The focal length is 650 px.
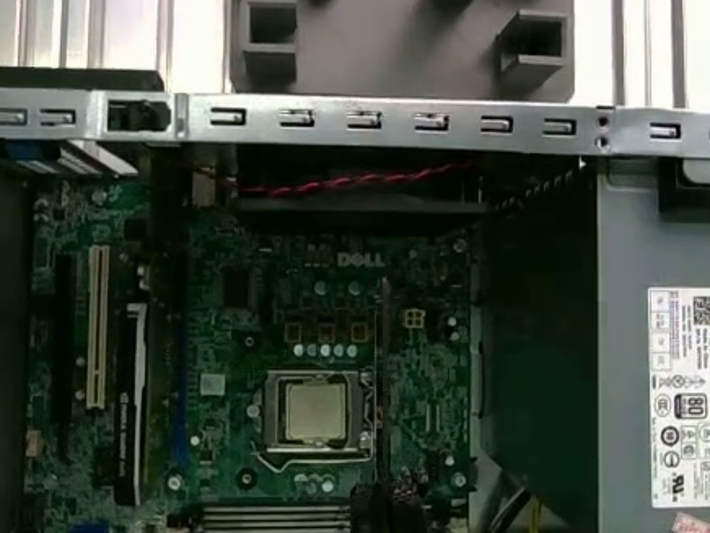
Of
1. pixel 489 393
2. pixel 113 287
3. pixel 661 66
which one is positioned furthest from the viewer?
pixel 661 66

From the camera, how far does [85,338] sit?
1.127ft

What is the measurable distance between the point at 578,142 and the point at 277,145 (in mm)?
101

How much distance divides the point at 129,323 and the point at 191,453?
10.3 centimetres

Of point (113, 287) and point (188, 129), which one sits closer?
point (188, 129)

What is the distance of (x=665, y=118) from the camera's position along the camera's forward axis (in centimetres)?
22.0

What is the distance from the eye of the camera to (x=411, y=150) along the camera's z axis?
21.5 cm

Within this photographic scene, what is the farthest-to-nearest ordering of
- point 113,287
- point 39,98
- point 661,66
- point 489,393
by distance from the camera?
point 661,66 > point 489,393 > point 113,287 > point 39,98

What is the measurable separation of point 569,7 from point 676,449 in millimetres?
274

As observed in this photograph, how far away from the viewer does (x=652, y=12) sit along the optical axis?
39.8 cm

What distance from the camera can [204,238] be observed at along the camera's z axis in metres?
0.357

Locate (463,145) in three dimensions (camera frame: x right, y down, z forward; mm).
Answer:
(36, -40, 213)

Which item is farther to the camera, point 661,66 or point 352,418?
point 661,66

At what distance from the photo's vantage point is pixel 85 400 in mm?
345

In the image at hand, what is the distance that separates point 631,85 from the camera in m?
0.395

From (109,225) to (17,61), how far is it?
0.114 metres

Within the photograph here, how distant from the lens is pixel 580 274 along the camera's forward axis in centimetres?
24.4

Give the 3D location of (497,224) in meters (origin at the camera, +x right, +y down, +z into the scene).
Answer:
(0.077, -0.023, 0.351)

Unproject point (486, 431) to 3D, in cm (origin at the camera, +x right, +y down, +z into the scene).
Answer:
(7.4, 9.3, 36.6)

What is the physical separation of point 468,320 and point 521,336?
0.198 feet

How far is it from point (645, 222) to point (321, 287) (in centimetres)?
17.5

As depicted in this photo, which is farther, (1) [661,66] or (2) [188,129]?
(1) [661,66]

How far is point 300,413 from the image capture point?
1.159 ft
